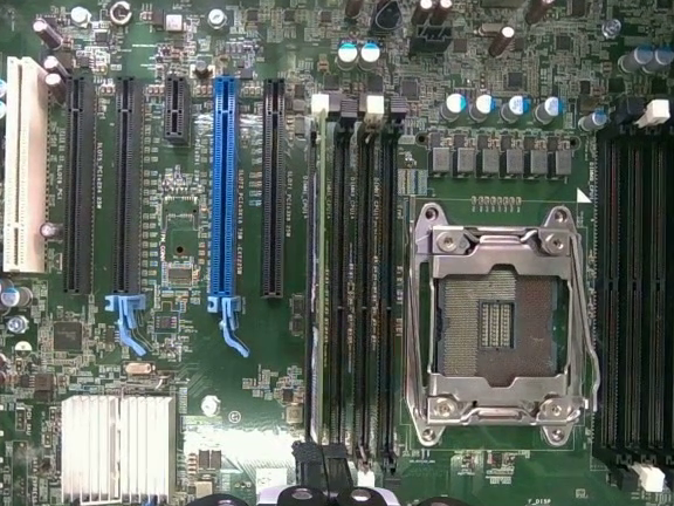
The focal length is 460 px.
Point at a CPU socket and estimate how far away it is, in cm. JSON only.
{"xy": [499, 356], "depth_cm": 19.5}
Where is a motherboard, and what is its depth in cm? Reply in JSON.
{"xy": [256, 227], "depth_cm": 19.7}
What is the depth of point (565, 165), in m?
0.194
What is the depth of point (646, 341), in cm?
19.6
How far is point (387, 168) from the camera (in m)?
0.196
